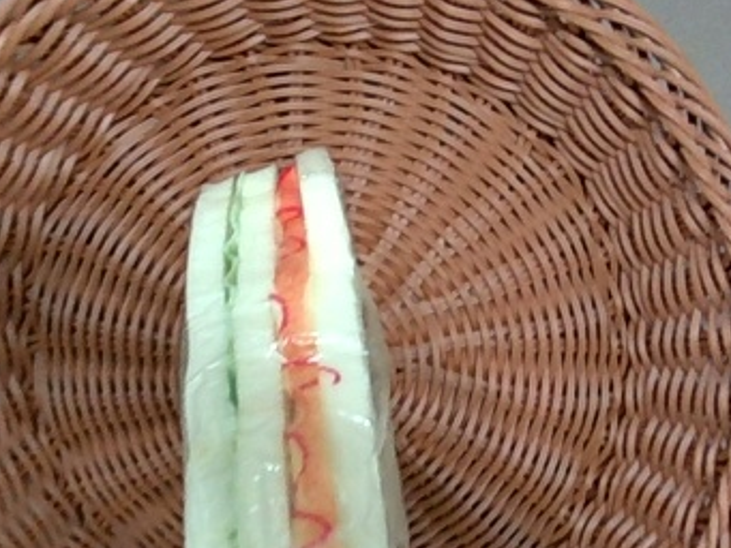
**Question:** From this vantage point, how far off is the sandwich? In metres, please.
**Answer:** About 0.208 m.

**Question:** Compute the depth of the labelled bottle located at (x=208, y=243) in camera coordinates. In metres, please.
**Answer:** No labelled bottle in view, so I can't say.

**Question:** distance from camera to the surface at (x=524, y=54)? In metres, please.
**Answer:** Somewhere near 0.271 m.

